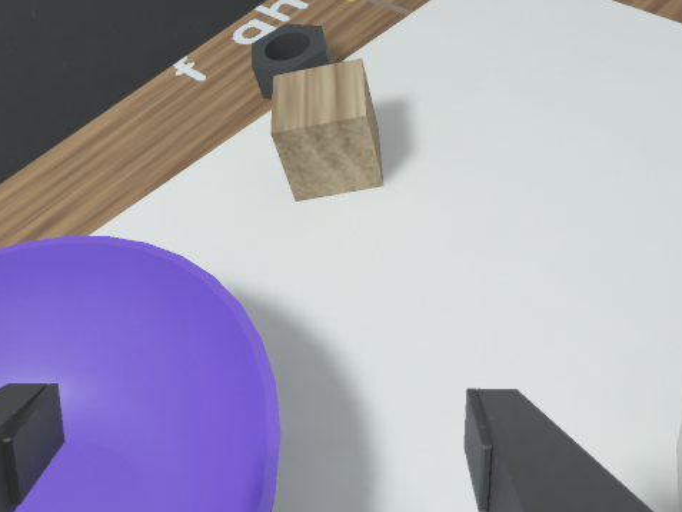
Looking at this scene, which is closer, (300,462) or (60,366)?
(300,462)

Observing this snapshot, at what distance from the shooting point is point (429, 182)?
294 mm

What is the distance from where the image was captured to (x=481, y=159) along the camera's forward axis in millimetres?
296

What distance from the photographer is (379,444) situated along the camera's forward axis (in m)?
0.228

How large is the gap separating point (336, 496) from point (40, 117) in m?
0.600

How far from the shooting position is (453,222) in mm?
278

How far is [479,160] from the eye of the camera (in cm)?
29.6

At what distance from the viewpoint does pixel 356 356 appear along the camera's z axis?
0.250 metres

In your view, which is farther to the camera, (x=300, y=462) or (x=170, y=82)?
(x=170, y=82)

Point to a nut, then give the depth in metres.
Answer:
(285,49), 0.356 metres

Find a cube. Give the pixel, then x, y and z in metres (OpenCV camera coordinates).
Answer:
(326, 130), at (-0.005, -0.044, 0.278)

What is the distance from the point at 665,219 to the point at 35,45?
590 millimetres

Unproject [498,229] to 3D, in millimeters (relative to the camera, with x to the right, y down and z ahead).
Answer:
(54, -9, 272)

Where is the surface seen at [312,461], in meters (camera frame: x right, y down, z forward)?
(-0.008, 0.059, 0.229)

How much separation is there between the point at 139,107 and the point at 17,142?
0.400 metres

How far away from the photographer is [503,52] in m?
0.336

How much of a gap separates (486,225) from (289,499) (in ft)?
0.374

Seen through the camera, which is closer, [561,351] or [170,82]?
[561,351]

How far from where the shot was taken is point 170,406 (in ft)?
0.788
